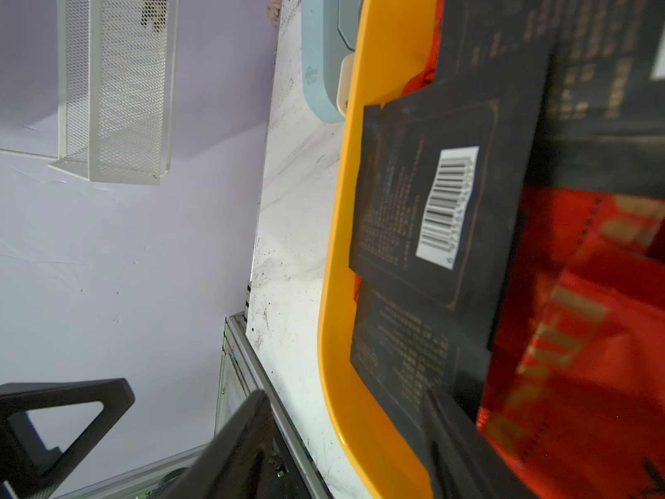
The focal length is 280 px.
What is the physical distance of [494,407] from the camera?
0.291 ft

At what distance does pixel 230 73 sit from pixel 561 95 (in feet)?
1.654

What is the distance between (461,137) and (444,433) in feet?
0.261

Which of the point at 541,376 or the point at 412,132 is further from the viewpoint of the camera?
the point at 412,132

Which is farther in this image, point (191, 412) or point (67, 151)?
point (191, 412)

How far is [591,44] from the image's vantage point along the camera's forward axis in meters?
0.059

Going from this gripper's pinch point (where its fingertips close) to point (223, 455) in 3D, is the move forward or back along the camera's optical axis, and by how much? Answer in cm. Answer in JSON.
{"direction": "back", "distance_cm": 3.3}

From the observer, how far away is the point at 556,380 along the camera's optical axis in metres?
0.074

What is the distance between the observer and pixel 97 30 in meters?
0.251

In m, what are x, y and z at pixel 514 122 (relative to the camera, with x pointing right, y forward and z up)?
(0.050, 0.073, 0.032)

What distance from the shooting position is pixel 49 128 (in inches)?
14.26

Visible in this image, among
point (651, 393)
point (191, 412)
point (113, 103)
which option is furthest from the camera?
point (191, 412)

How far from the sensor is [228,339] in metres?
0.568

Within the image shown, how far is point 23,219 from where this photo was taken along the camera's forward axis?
0.383 m

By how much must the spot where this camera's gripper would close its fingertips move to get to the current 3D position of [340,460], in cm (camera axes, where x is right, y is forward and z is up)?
(0.3, 16.1, -12.9)

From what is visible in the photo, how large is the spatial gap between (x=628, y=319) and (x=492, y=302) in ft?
0.090

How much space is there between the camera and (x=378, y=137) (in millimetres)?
129

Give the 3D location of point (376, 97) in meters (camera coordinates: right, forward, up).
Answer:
(0.022, 0.136, 0.070)

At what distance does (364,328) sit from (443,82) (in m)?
0.104

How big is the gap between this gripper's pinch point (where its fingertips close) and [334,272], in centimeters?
6.9

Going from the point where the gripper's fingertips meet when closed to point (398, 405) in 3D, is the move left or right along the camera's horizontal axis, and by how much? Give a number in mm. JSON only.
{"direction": "right", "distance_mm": 23}

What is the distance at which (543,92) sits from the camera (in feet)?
0.221

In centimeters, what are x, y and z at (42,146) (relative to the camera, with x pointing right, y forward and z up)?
(-36.5, 36.5, 12.1)

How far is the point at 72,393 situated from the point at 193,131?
0.392m

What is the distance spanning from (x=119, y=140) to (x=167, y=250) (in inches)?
9.00

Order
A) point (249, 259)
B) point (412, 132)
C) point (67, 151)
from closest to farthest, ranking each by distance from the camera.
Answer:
point (412, 132) → point (67, 151) → point (249, 259)

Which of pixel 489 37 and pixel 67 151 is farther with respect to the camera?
pixel 67 151
